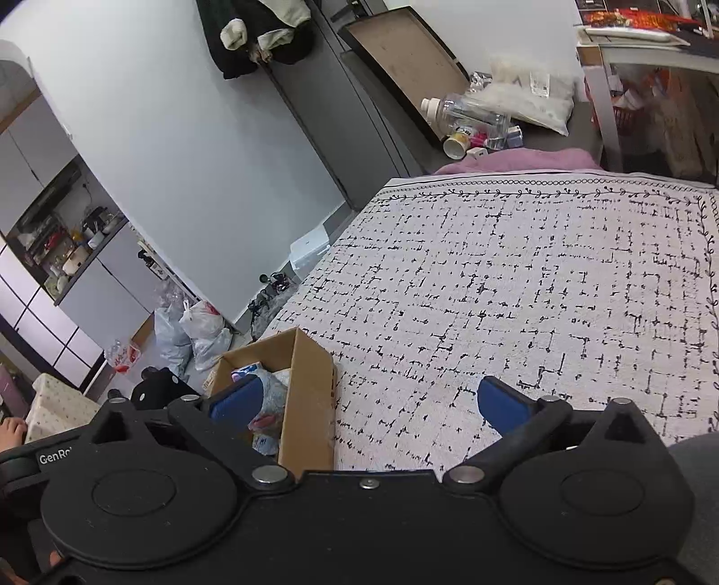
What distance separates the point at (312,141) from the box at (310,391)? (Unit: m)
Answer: Roughly 1.562 m.
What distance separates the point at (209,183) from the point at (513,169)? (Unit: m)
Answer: Roughly 1.253 m.
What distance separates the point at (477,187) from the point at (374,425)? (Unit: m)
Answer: Roughly 0.454 m.
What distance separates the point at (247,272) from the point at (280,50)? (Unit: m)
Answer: Roughly 1.012 m.
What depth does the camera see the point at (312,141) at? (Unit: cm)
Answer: The point at (312,141) sits about 162.1 cm away.
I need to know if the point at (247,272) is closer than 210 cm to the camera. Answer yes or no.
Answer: Yes.
